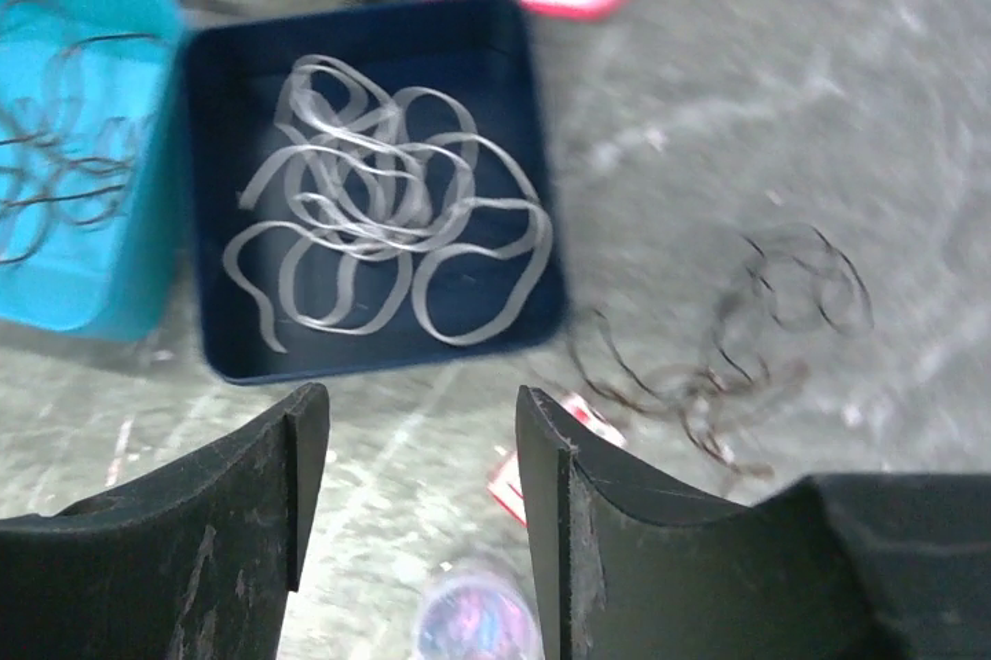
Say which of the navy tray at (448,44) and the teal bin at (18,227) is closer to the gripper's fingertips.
the navy tray

